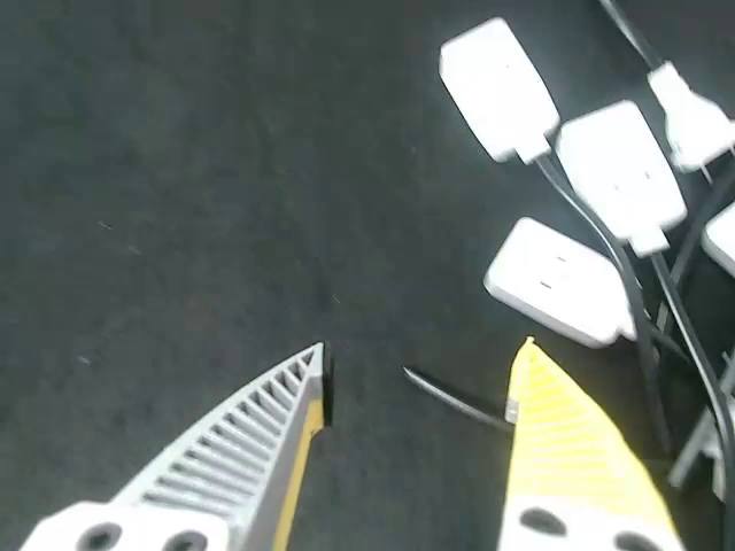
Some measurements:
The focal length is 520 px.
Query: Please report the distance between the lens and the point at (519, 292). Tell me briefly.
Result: From where the picture was taken, the point at (519, 292) is about 184 millimeters away.
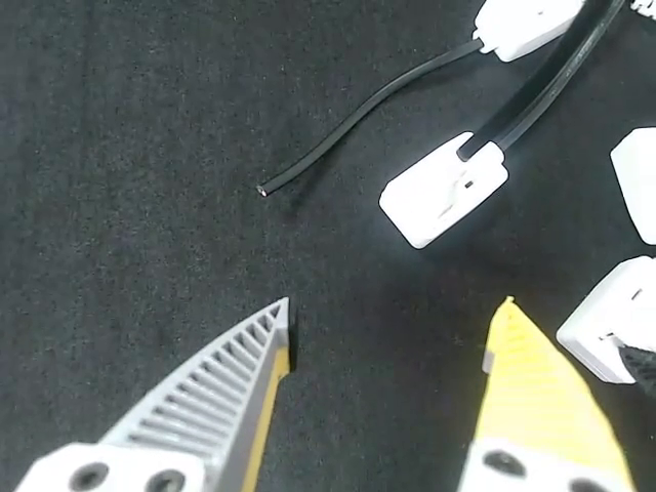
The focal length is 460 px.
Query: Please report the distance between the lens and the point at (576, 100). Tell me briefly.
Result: From where the picture was taken, the point at (576, 100) is about 209 millimeters away.
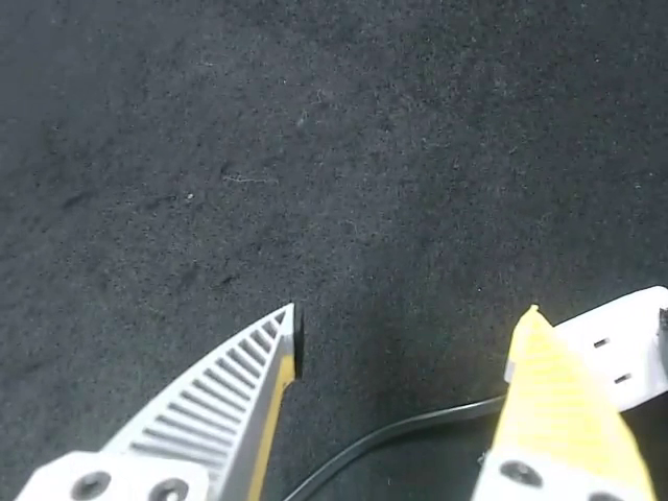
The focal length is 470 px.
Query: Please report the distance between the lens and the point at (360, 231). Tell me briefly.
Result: From where the picture was taken, the point at (360, 231) is about 168 millimeters away.
